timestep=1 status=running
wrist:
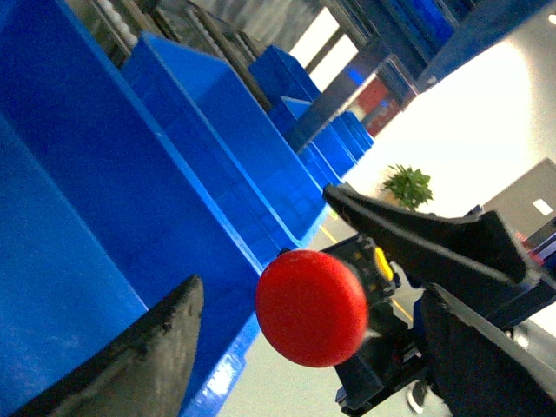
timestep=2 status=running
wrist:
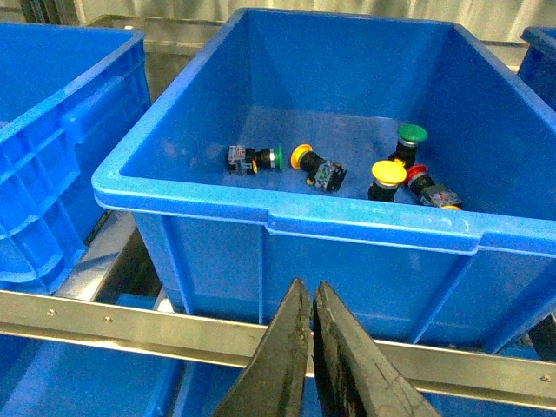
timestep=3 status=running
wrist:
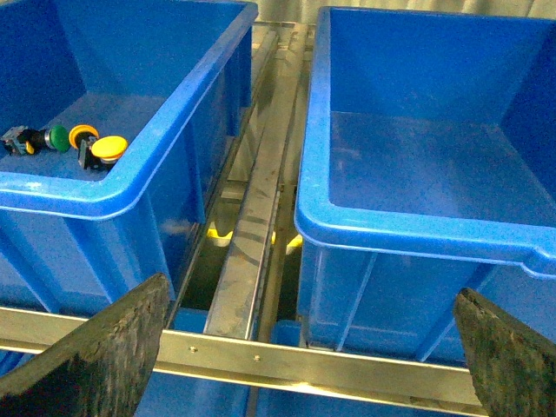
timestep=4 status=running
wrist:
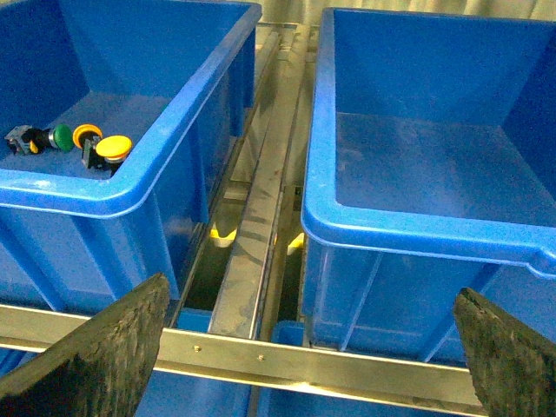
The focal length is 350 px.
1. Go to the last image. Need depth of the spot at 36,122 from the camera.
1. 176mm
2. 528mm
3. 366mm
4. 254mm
2
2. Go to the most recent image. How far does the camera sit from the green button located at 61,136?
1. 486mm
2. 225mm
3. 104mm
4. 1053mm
1
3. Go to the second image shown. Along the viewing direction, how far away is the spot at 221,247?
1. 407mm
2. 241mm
2
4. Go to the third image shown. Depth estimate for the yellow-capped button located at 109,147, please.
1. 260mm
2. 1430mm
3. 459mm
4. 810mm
3
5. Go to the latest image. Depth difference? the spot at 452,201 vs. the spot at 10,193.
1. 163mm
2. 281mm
2
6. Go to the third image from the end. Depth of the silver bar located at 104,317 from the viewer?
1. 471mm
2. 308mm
2
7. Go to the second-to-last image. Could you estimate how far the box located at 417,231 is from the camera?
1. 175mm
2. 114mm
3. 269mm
1
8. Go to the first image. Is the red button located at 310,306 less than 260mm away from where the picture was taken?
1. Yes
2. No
1
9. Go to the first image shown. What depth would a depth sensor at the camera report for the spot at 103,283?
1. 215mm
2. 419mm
2
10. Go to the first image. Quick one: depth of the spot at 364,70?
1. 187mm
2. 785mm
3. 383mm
2
